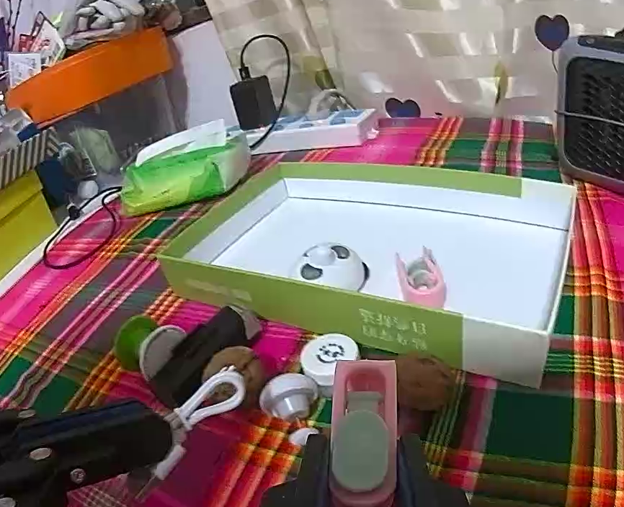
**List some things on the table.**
Open box, tissue pack, power strip, white cable

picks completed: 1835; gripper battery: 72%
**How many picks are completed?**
1835 picks

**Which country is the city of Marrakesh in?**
Morocco

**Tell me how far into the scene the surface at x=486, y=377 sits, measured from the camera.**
The surface at x=486, y=377 sits about 7.3 in away.

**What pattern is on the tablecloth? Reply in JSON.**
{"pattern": "plaid"}

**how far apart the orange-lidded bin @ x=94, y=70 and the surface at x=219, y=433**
They're about 21.1 in apart.

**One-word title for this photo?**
Clutter

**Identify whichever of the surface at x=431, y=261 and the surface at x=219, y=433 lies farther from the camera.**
I'd go with the surface at x=431, y=261.

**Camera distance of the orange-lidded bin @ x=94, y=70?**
20.5 in from the camera.

